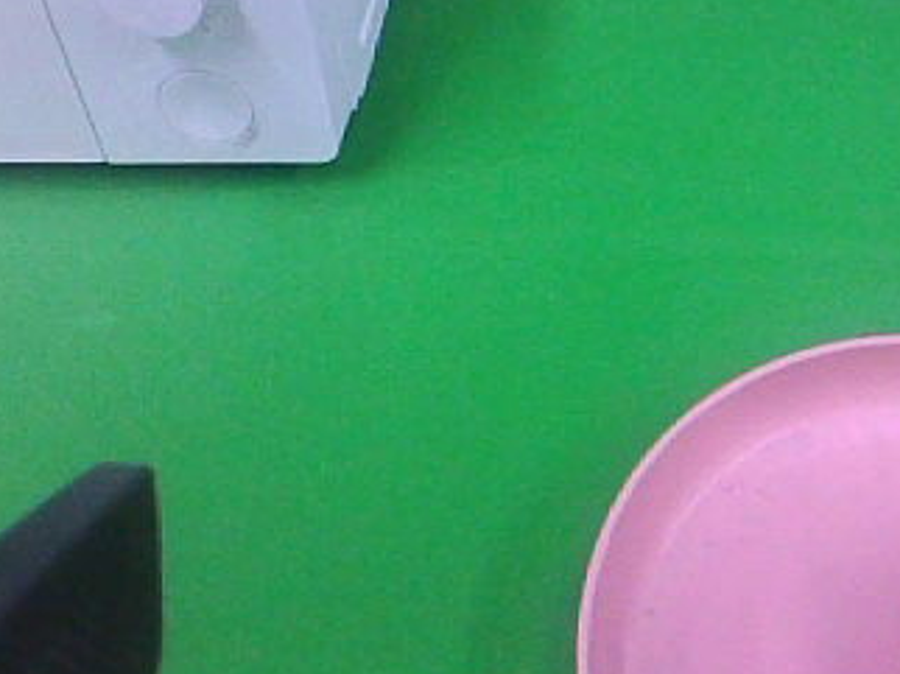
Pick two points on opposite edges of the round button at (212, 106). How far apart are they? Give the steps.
Physical size ~ 3.5 cm
Endpoints: (160, 106), (252, 106)
Size in pixels = 252 - 160 = 92 px
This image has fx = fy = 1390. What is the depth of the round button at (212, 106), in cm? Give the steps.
Distance from the camera = focal length * physical size / size in pixels = 1390 * 3.5 / 92 = 52.9 cm
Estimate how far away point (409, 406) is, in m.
0.467
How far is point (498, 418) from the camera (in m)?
0.461
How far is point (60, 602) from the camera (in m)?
0.092
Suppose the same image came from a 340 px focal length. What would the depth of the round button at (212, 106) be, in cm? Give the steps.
Distance from the camera = focal length * physical size / size in pixels = 340 * 3.5 / 92 = 12.9 cm
